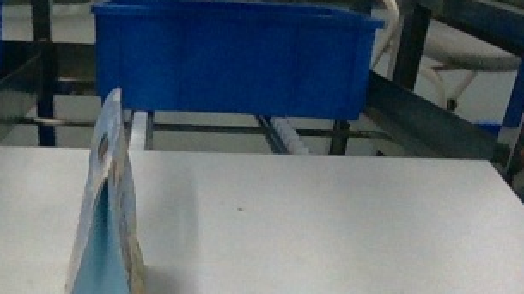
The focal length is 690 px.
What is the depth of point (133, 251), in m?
0.469
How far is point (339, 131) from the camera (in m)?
1.173
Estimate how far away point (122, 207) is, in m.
0.425
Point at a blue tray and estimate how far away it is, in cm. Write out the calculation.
Position in the image: (176, 54)
Opposite edges: (96, 50), (367, 64)
Size in pixels = √((367 - 96)² + (64 - 50)²) = 271 px
True size ≈ 42.5 cm
Distance from the camera = focal length × true size / size in pixels = 690 × 42.5 / 271 = 108.2 cm
